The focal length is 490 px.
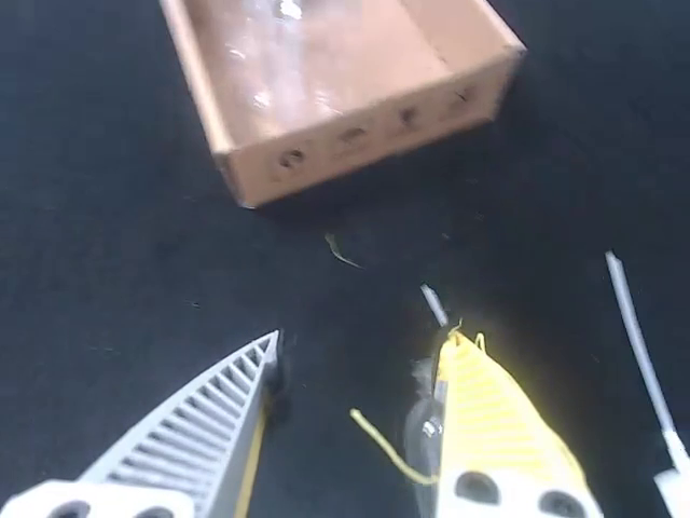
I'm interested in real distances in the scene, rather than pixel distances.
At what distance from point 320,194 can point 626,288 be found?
0.16 meters

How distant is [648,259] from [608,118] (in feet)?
0.29

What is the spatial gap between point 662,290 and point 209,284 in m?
0.22

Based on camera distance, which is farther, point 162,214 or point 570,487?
point 162,214

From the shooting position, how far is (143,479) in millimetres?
77

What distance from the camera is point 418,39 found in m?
0.32

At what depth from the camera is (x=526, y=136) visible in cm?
28.1

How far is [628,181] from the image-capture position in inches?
10.39

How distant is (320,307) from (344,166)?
0.08 metres

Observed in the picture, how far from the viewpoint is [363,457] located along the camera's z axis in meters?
0.22

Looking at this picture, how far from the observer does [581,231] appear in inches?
9.99

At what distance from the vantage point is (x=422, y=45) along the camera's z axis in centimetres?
31.7

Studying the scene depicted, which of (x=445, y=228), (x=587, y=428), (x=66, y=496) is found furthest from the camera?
(x=445, y=228)

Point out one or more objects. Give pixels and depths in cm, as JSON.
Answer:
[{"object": "box", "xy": [356, 135], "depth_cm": 25.0}, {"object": "spray tube", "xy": [642, 344], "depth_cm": 22.7}]

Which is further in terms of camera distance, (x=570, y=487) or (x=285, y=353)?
(x=285, y=353)

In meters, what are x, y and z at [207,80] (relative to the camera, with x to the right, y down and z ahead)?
(-0.066, -0.091, 0.258)

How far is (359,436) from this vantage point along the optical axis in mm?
221

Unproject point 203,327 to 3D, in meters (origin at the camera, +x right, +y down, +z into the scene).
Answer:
(-0.065, 0.038, 0.247)
